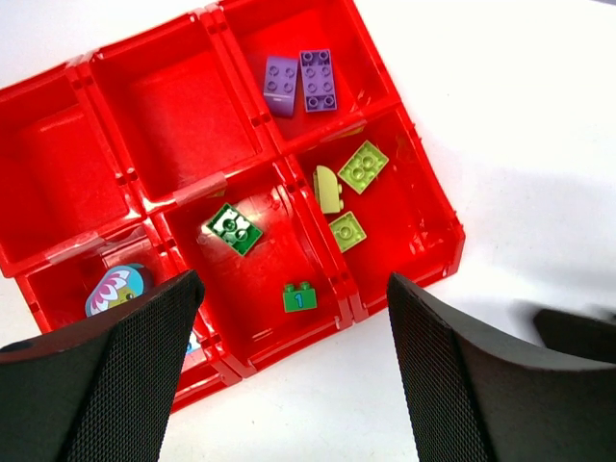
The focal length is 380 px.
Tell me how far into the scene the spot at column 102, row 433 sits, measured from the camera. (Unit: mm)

Depth: 82 millimeters.

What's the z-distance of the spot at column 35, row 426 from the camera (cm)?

6.4 centimeters, roughly.

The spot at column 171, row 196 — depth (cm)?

That's 30.8 centimeters.

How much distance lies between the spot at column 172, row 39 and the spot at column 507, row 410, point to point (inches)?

Estimated: 15.8 inches.

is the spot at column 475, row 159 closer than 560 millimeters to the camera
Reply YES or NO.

YES

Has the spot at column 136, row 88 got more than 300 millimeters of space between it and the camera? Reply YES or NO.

YES

